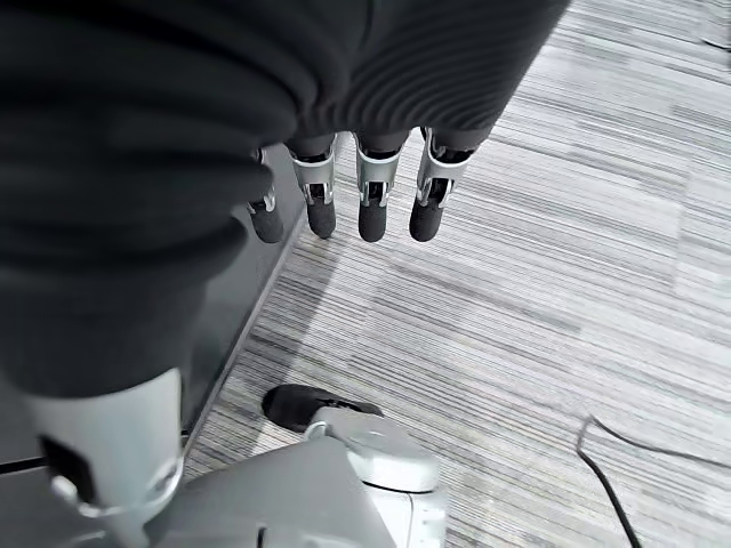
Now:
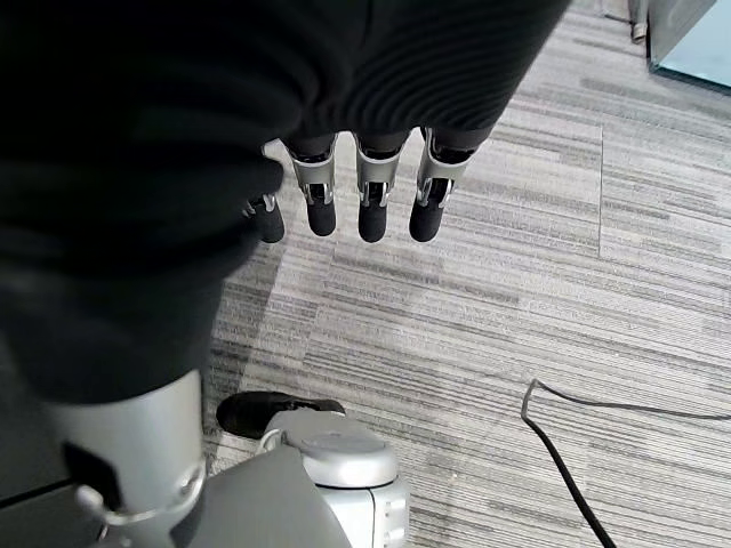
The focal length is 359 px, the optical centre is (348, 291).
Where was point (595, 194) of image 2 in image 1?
[675, 227]
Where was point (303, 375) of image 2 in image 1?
[347, 376]
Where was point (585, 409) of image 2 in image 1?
[640, 453]
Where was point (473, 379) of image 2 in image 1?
[521, 405]
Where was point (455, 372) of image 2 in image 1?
[502, 395]
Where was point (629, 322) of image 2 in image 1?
[701, 367]
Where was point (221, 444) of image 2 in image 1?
[262, 432]
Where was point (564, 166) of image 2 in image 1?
[643, 194]
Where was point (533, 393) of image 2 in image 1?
[587, 429]
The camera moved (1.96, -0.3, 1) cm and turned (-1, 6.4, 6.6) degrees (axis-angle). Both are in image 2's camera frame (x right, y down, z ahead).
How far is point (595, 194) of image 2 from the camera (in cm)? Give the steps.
Match in image 1: (675, 227)
Lens distortion: small
Without the rotation = (675, 227) rotated by (1, -6.4, -6.6) degrees = (601, 194)
Disparity in x = 601 − 595 = 6 px, too small to triangulate
Depth by eye ≈ 65.2 cm
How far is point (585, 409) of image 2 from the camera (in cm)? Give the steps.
Match in image 1: (640, 453)
Lens distortion: small
Without the rotation = (640, 453) rotated by (1, -6.4, -6.6) degrees = (591, 404)
Disparity in x = 591 − 585 = 6 px, too small to triangulate
Depth by eye ≈ 54.9 cm
